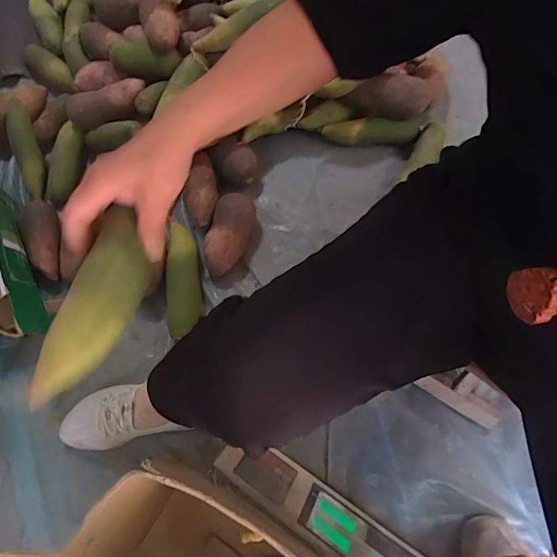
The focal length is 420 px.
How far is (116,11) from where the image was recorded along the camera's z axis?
0.877 meters

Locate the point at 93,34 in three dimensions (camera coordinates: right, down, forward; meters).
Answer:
(-0.386, -0.507, 0.823)

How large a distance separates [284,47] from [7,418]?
0.697m

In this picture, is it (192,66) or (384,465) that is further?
(192,66)

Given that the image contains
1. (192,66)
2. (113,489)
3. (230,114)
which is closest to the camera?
(113,489)

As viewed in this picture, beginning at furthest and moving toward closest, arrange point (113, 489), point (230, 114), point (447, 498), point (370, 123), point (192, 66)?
point (370, 123) > point (192, 66) > point (447, 498) > point (230, 114) > point (113, 489)

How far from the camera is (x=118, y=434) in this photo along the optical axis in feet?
1.973

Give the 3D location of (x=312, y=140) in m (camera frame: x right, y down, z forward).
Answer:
(0.066, -0.288, 0.877)

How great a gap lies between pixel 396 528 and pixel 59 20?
4.133 feet

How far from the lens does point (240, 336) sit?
31.9cm

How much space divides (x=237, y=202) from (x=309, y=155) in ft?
0.691

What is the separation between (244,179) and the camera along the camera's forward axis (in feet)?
2.681

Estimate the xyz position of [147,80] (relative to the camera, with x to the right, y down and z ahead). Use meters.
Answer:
(-0.270, -0.404, 0.822)

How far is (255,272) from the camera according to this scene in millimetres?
798

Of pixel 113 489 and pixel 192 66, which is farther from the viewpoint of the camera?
pixel 192 66

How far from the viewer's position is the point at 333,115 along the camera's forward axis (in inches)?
34.36

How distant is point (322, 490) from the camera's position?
63.0cm

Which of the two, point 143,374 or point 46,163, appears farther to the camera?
point 46,163

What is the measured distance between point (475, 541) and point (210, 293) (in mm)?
540

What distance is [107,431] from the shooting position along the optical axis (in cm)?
61.1

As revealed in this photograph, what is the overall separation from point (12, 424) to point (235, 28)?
80.5cm

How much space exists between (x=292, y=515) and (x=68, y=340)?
42.3cm

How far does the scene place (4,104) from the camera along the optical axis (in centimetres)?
86.0
